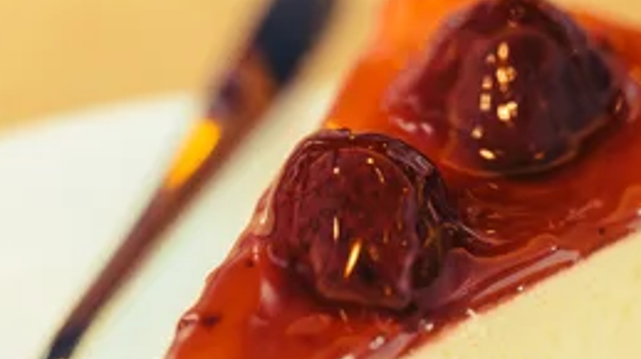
> quick q: the fork handle located at x=206, y=144 farther from cam than the glazed cherry located at x=511, y=87? Return a boolean.
True
> Which is the more faraway one, the surface at x=40, y=224 or the red glaze topping?
The surface at x=40, y=224.
> which is nearer, the surface at x=33, y=241 or the surface at x=384, y=337
The surface at x=384, y=337.
> Depth reading at the surface at x=384, y=194? Give it in millimetres.
Around 248 millimetres.
